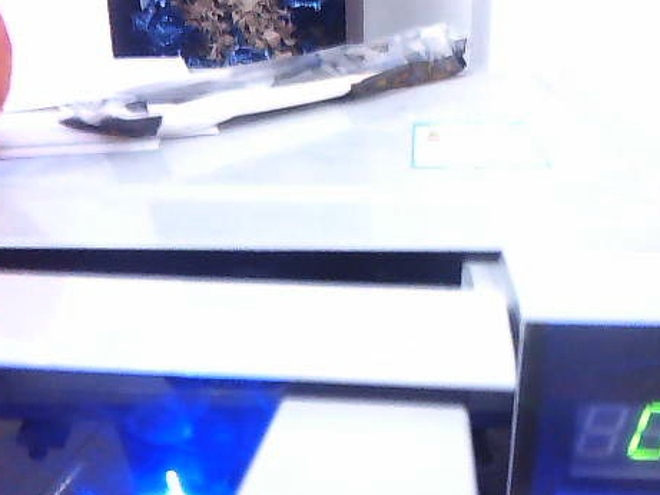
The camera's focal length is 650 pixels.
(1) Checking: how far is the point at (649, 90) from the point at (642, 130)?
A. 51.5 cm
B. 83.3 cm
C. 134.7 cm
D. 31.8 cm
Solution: D.
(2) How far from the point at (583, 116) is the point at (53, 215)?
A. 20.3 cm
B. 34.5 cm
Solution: A.
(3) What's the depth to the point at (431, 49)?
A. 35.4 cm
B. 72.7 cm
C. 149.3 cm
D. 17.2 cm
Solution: A.
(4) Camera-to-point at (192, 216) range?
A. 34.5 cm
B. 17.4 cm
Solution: B.
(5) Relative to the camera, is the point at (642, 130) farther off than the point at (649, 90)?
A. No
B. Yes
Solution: A.
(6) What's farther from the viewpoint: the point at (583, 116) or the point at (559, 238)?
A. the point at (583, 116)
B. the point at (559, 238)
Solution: A.
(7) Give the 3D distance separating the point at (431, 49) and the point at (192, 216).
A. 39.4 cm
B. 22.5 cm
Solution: B.
